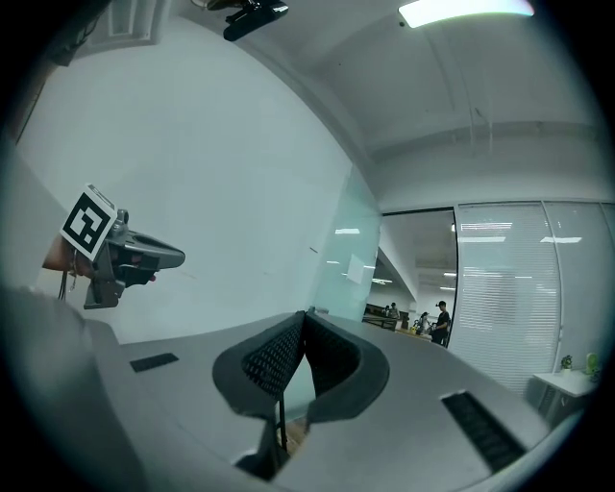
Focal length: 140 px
- Tell me the distance from the viewpoint to the spot at pixel <412, 123>. Reply in plain English.
- Around 1.36 m.
- Please tell me the depth of the spot at pixel <410, 201> as seen from the camera. Reply in plain English.
- It's roughly 1.57 m from the lens.
- I'd like the distance from the camera to the spot at pixel <388, 162>. Reply in plain English.
- Looks like 2.00 m.
- Straight-line distance, the spot at pixel <388, 162> to the spot at pixel <175, 223>? Reply in plain English.
- Straight line: 2.68 m.
- Please tell me whether the spot at pixel <178, 202> or the spot at pixel <389, 260> is farther from the camera. Reply in plain English.
- The spot at pixel <389, 260> is further away.
- Tell me how far into the scene the spot at pixel <175, 223> sits, measured from the camera. Reply in plain English.
- About 0.50 m from the camera.
- How long would a straight line from the spot at pixel <178, 202> to the spot at pixel <412, 123> be? Reply in plain English.
- 2.57 m or so.
